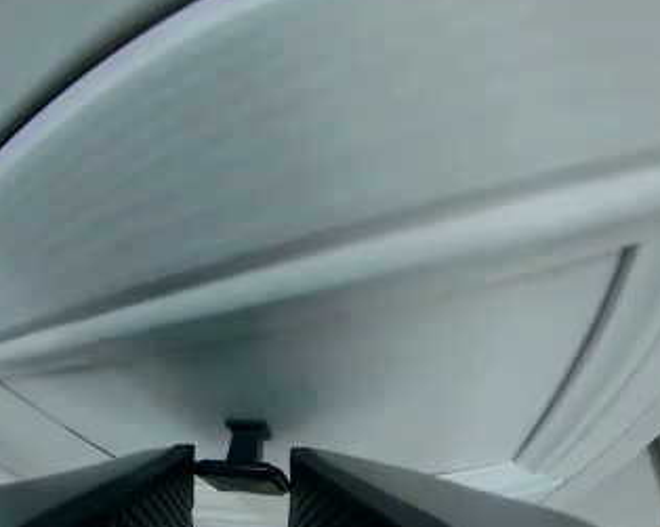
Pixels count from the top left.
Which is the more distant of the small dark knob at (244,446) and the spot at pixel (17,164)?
The small dark knob at (244,446).
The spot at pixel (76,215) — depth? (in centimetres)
Around 6.0 cm.
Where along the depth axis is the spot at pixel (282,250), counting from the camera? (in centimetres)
Around 7.7 cm.
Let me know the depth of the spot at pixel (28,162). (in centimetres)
Around 5.3 cm.
